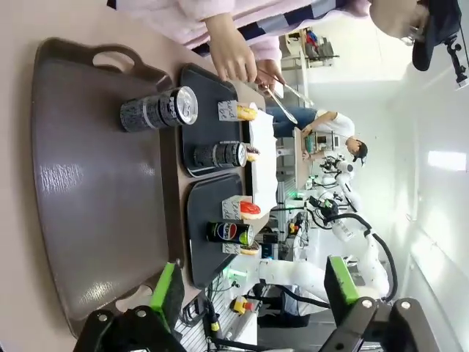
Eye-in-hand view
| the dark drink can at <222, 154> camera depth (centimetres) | 56 |
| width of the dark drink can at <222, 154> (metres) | 0.05 |
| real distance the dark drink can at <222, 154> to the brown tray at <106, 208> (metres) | 0.28 |
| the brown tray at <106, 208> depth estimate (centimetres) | 35 |
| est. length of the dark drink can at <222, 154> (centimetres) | 11 |
